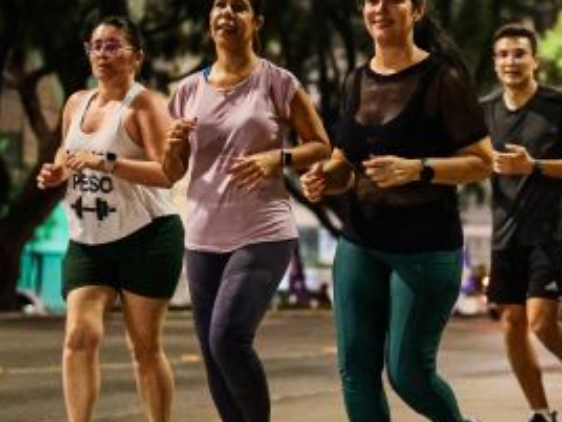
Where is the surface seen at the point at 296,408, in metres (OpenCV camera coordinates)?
(0.10, 1.23, 11.57)

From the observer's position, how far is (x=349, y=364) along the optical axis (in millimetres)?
6519

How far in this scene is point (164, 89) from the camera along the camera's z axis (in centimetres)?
5032

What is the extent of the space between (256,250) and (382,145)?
0.75m

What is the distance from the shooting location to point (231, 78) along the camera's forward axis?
7134mm

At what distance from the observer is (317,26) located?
151 ft

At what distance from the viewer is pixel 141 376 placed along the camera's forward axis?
25.3ft

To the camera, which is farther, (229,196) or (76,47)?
(76,47)

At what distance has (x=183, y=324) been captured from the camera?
108ft

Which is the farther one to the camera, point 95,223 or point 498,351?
point 498,351

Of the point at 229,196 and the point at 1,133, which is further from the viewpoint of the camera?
the point at 1,133

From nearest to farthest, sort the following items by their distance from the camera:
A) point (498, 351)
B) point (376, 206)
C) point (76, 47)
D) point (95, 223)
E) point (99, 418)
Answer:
point (376, 206), point (95, 223), point (99, 418), point (498, 351), point (76, 47)

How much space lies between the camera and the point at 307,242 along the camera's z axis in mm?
77624

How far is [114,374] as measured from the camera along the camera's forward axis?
14.7 m

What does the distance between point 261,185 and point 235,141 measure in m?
0.21

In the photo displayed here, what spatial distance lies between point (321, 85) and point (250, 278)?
43.0 m

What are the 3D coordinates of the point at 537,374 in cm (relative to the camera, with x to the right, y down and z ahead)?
(128, 82, 915)

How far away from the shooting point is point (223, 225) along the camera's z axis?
6958 millimetres

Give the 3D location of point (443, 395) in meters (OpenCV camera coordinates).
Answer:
(0.59, 0.67, 6.65)

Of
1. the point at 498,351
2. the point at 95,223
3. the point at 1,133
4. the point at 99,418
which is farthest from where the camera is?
the point at 1,133

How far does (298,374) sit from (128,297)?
812 centimetres

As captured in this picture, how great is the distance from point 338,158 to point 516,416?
4921mm

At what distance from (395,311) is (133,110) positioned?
66.2 inches
